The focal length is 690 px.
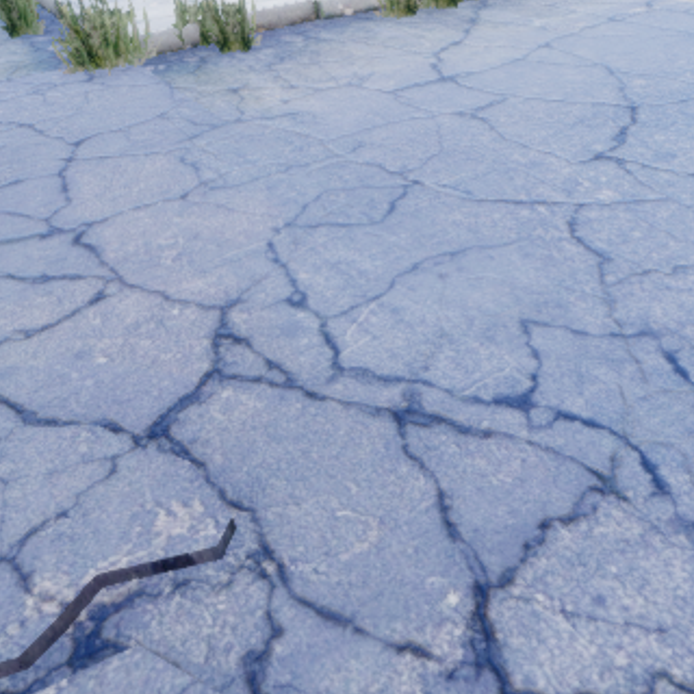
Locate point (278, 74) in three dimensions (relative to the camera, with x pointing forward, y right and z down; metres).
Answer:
(4.32, -0.39, -1.67)

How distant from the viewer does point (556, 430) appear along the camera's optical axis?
1687mm

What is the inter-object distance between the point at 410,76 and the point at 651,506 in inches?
129

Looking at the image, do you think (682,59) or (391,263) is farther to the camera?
(682,59)

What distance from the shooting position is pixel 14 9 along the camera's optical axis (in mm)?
5710

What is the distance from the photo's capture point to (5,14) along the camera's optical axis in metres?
5.47

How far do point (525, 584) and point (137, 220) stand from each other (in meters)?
2.14

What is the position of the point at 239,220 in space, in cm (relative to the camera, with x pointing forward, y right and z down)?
(278, -40, -50)

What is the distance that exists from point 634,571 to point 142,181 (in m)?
2.61

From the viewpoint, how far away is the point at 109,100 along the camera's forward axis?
13.6 feet

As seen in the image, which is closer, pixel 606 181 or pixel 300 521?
pixel 300 521

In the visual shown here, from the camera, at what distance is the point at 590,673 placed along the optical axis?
3.95ft

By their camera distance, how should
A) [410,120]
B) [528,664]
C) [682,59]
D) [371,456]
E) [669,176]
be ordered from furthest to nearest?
1. [682,59]
2. [410,120]
3. [669,176]
4. [371,456]
5. [528,664]

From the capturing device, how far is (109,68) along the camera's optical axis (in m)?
4.58

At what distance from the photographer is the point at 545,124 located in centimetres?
332

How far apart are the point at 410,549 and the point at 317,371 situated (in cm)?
66

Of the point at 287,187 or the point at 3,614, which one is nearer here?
the point at 3,614

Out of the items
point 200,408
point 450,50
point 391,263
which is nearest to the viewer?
point 200,408

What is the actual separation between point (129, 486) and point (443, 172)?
1.95 meters

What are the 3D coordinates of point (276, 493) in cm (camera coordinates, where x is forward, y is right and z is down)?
(163, -15, 34)

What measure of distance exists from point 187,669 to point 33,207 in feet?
7.58

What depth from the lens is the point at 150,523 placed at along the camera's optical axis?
1521 millimetres

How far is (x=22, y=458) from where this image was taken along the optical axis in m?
1.77
